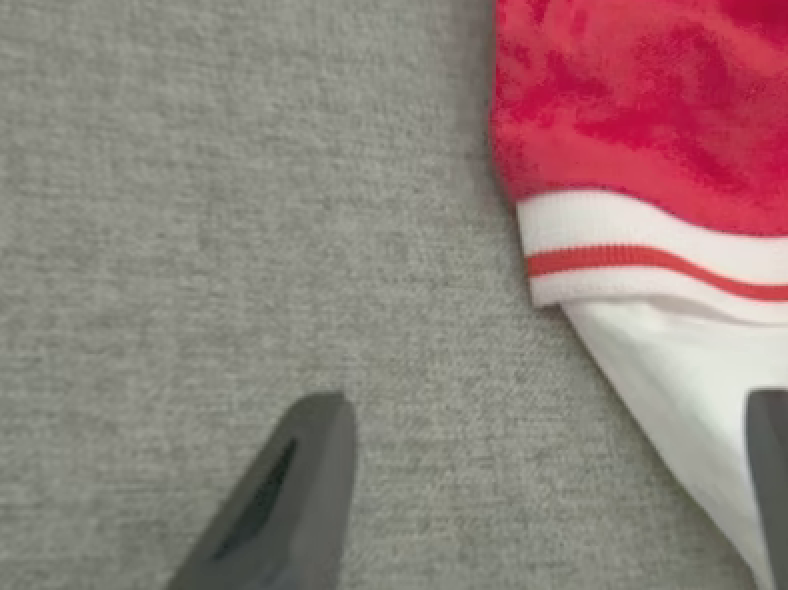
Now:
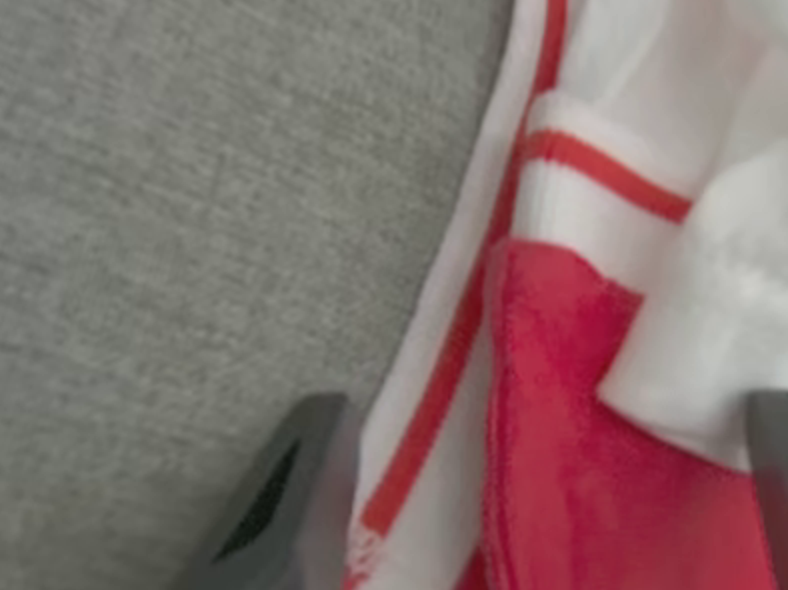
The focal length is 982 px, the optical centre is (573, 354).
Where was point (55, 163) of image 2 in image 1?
out of view
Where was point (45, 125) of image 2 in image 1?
out of view
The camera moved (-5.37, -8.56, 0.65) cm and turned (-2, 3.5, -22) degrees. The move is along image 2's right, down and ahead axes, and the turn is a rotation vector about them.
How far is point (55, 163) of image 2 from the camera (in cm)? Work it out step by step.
Match in image 1: out of view, so can't triangulate
Depth ≈ 9.4 cm
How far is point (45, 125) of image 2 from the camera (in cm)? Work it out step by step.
Match in image 1: out of view, so can't triangulate
Depth ≈ 9.4 cm
